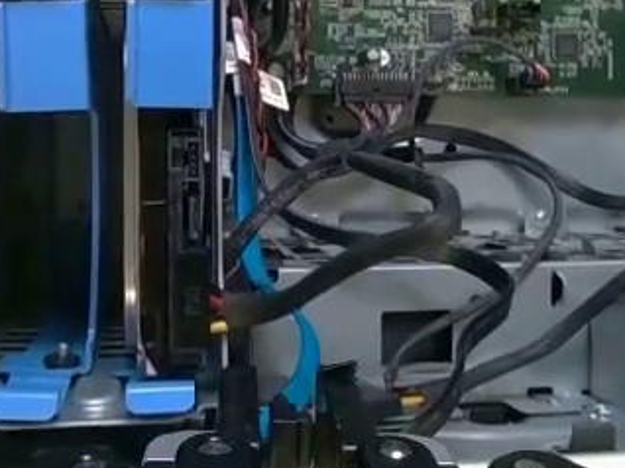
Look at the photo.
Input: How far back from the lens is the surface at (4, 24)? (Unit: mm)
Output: 170
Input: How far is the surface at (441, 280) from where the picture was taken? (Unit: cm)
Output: 26.1
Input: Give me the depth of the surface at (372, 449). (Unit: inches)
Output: 4.7
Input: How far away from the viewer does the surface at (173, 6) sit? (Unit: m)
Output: 0.178
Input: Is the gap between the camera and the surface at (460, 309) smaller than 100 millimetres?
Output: No.
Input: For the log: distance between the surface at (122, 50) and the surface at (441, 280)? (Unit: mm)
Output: 128
